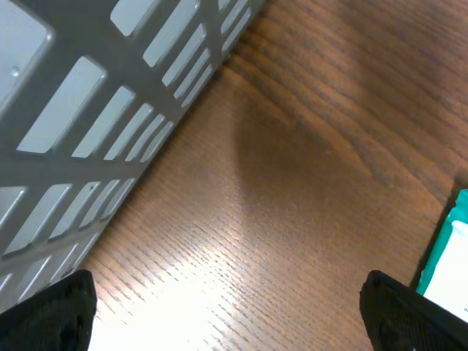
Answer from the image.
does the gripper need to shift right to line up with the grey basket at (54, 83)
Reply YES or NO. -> NO
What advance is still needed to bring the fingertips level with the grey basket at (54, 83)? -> roughly 1.8 centimetres
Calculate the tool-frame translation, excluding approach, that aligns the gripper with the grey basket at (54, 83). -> left 4.6 centimetres, up 5.7 centimetres
